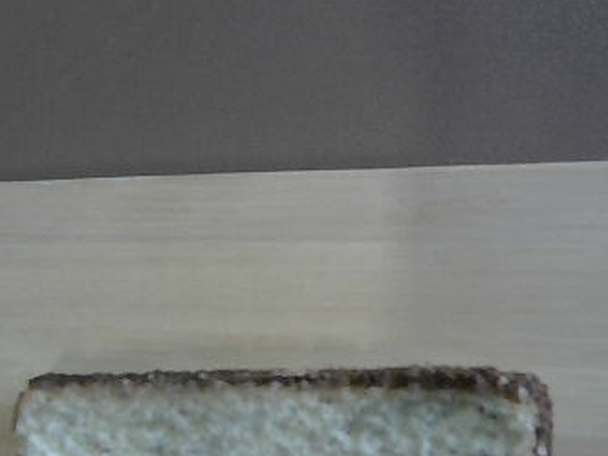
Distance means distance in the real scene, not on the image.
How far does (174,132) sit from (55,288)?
4.7 centimetres

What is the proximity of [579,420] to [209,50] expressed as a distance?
0.124 m

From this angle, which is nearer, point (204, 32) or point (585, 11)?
point (585, 11)

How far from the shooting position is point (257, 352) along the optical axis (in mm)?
182

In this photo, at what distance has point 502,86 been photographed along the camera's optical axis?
0.188 metres

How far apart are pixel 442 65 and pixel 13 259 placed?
0.366 feet

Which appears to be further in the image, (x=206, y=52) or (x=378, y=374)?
(x=206, y=52)

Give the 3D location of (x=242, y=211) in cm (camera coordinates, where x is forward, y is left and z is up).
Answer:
(19.1, 1.4, 0.4)

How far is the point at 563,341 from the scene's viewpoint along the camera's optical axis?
163mm

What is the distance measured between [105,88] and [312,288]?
8.1cm

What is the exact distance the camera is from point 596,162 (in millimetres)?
170

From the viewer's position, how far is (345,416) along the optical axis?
6.67 inches

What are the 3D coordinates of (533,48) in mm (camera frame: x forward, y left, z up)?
(188, -51, 40)

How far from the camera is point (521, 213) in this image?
172mm

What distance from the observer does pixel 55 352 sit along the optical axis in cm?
19.7

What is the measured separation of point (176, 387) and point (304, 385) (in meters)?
0.028

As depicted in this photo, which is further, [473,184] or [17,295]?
[17,295]

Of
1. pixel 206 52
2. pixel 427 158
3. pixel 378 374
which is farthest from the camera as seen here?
pixel 206 52

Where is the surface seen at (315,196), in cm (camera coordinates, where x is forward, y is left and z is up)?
(18.7, -0.3, 0.7)

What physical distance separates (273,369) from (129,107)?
3.18 inches

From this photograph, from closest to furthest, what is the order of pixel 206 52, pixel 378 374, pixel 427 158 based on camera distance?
pixel 378 374 < pixel 427 158 < pixel 206 52

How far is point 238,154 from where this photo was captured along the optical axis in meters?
0.205

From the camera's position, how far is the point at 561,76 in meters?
0.184
